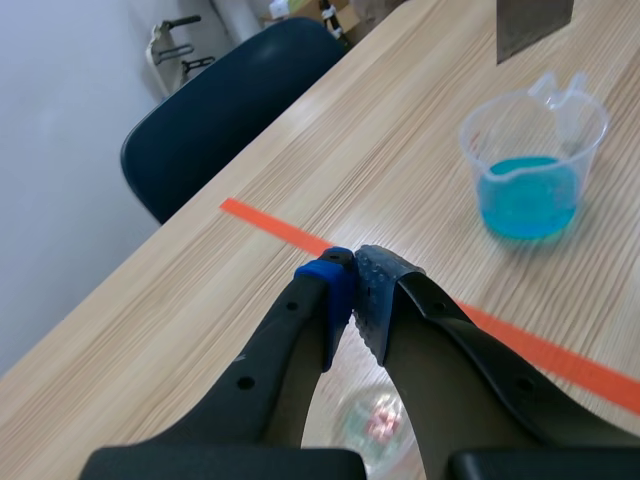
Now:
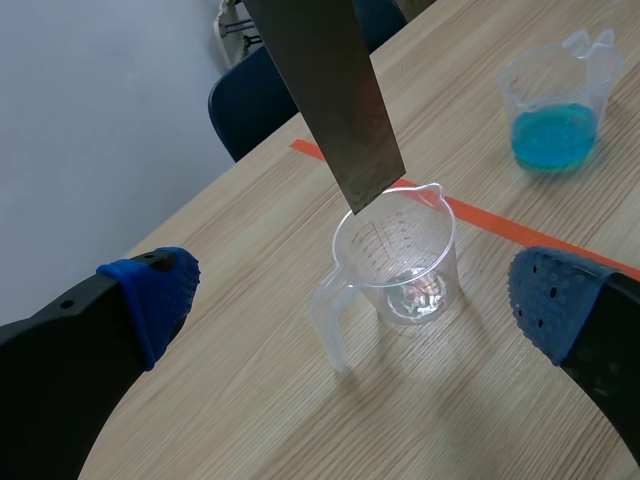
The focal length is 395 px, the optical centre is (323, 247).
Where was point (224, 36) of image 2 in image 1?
[159, 64]
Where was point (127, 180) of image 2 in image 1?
[47, 237]
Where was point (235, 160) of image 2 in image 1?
[160, 222]
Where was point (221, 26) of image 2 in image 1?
[154, 53]
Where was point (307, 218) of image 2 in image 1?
[241, 308]
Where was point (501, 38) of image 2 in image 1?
[450, 70]
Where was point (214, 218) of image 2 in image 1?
[130, 307]
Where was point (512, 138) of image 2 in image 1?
[480, 204]
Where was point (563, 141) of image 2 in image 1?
[543, 211]
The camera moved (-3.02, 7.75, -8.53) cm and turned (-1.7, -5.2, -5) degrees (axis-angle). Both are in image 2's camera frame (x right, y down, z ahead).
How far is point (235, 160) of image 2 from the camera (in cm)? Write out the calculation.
In image 1: (160, 222)
Lens distortion: small
With the camera's turn undone = (160, 222) rotated by (1.7, 5.2, 5) degrees = (203, 199)
Disparity in y = 199 - 160 = 39 px
Pixels from centre = 199 - 247 = -48 px
Depth = (focal length * move down - pixels from centre * move ahead) / disparity = (395 * 7.75 - (-48) * (-8.53)) / 39 = (3061.25 - 409.44) / 39 = 2651.81 / 39 = 68.0 cm
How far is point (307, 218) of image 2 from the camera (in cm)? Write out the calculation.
In image 1: (241, 308)
Lens distortion: small
With the camera's turn undone = (241, 308) rotated by (1.7, 5.2, 5) degrees = (274, 290)
Disparity in y = 290 - 218 = 72 px
Pixels from centre = 290 - 247 = 43 px
Depth = (focal length * move down - pixels from centre * move ahead) / disparity = (395 * 7.75 - 43 * (-8.53)) / 72 = (3061.25 - (-366.79)) / 72 = 3428.04 / 72 = 47.6 cm
